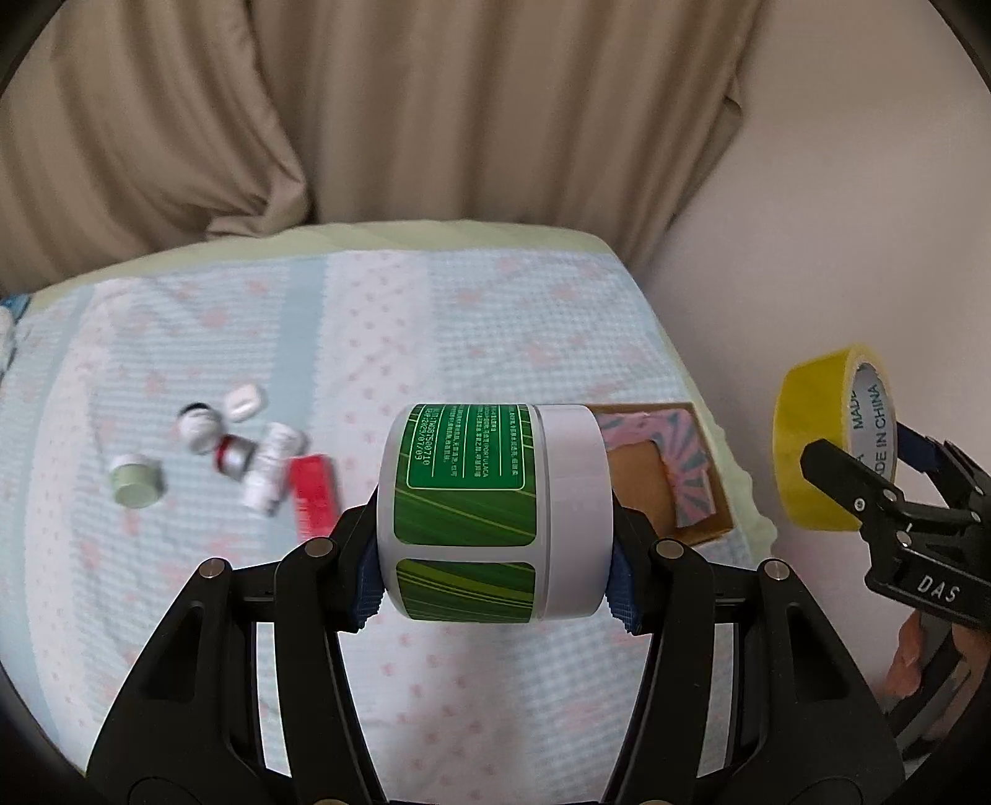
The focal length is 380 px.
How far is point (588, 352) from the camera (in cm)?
57.6
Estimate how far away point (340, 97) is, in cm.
47.8
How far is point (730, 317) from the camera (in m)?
0.662
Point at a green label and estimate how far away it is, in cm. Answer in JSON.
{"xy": [466, 487], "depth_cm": 8.9}
